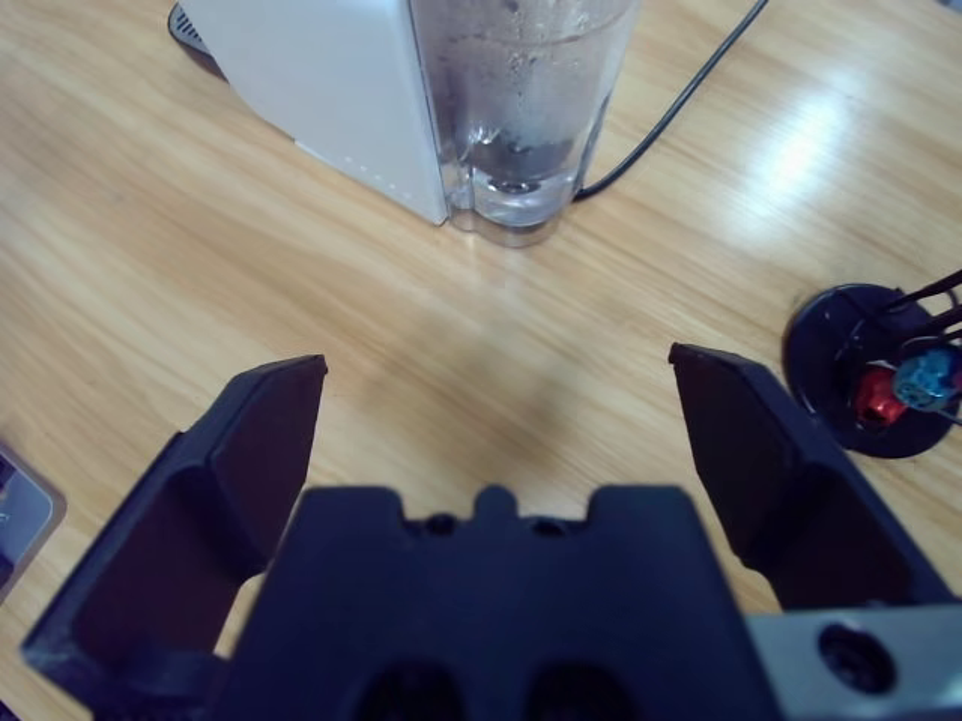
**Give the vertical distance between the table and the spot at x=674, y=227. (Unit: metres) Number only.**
0.000

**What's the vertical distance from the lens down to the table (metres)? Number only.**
0.270

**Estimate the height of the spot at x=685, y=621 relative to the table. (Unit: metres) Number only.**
0.220

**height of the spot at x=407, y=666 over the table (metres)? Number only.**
0.222

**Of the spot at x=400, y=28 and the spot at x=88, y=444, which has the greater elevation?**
spot at x=400, y=28

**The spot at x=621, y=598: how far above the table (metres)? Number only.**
0.218

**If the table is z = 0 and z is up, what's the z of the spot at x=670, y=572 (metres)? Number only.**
0.216

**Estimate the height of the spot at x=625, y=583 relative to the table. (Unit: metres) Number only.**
0.217

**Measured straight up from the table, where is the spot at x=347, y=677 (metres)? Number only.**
0.222

